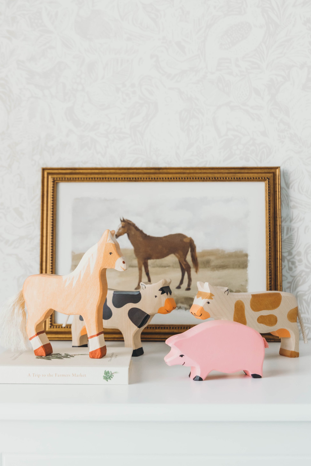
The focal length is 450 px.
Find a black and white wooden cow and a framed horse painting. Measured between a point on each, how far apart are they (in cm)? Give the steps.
Black and white wooden cow: at (129, 313), depth ≈ 60.6 cm
Framed horse painting: at (165, 232), depth ≈ 68.8 cm
Offset across the image ≈ 12.0 cm
Depth offset = 68.8 - 60.6 = 8.2 cm
Straight-line distance = √(offset across the image² + depth offset²) = √(12.0² + 8.2²) = 14.5 cm
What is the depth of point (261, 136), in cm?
70.0
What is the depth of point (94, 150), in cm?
70.4
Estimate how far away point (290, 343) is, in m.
0.604
